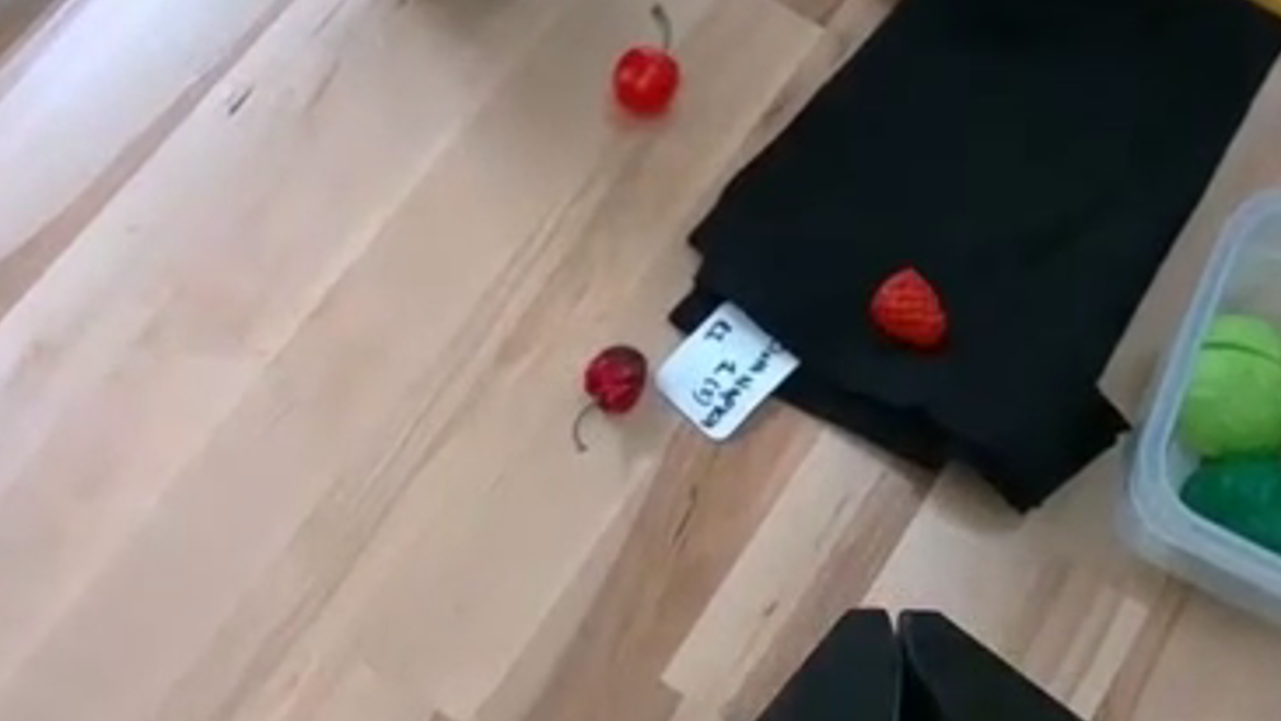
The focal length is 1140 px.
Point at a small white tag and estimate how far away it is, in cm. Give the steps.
Location: (726, 369)
Edges: (682, 412), (761, 333)
Size in pixels = √((761 - 682)² + (412 - 333)²) = 112 px
Physical size ≈ 4.1 cm
Distance from the camera = focal length × physical size / size in pixels = 1140 × 4.1 / 112 = 41.7 cm
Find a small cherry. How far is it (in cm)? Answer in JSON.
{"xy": [649, 64], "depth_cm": 42.5}
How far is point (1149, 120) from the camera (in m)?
0.44
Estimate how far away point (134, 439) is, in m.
0.39
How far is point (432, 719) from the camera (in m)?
0.38
